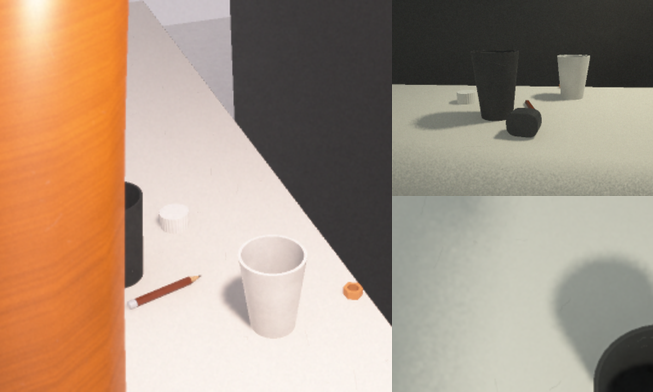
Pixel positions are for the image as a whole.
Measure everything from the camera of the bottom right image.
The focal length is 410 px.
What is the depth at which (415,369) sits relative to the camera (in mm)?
411

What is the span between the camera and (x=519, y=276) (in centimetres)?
42.5

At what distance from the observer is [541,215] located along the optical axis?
17.37 inches

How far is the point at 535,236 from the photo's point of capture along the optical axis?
1.428ft

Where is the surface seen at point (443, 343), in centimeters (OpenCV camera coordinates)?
(-8.0, 5.1, 41.5)

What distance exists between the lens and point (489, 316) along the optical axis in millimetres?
417

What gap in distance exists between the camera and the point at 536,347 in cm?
40.0

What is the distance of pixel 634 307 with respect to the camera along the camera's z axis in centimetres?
39.8

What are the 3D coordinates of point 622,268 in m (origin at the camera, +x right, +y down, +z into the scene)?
(0.088, -0.022, 0.411)

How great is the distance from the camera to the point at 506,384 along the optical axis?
39.3 cm

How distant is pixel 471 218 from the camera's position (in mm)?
455
